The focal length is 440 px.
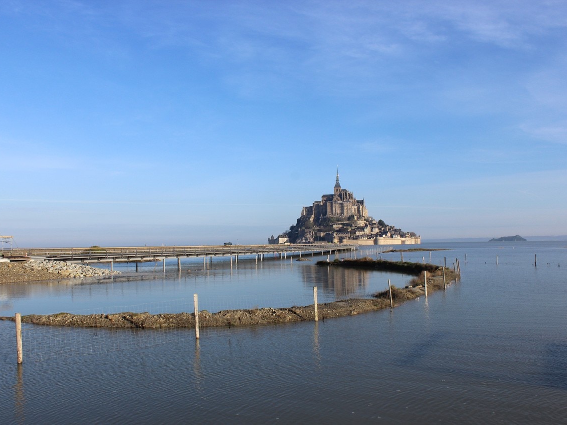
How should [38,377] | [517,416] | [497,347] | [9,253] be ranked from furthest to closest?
1. [9,253]
2. [497,347]
3. [38,377]
4. [517,416]

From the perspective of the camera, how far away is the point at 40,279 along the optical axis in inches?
1966

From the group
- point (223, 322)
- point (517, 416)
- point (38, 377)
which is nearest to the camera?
point (517, 416)

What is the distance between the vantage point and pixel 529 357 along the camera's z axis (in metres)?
17.5

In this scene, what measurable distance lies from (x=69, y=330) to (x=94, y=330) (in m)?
1.31

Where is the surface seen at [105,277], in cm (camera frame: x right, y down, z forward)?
(-2229, 815, 5509)

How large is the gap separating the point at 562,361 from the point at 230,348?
12864mm

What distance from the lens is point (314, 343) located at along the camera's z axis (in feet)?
63.8

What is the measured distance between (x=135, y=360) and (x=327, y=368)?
746 cm

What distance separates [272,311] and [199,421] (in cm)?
1235

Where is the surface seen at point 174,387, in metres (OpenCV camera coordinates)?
(-3.55, 5.73, 14.43)

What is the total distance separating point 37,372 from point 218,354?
6610 mm

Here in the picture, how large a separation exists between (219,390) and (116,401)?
122 inches

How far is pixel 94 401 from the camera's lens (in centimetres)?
1327

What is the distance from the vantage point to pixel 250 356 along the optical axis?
17.6 meters

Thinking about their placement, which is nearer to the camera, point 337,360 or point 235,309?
point 337,360

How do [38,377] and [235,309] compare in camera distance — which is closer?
[38,377]

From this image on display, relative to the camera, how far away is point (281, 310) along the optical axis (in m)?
24.8

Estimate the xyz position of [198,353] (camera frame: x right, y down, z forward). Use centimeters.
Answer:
(-348, 578, 1814)

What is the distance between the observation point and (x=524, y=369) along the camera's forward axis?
52.4 ft

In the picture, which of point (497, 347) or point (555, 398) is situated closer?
point (555, 398)

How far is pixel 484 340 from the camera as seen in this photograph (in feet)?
66.6

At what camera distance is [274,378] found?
1516cm
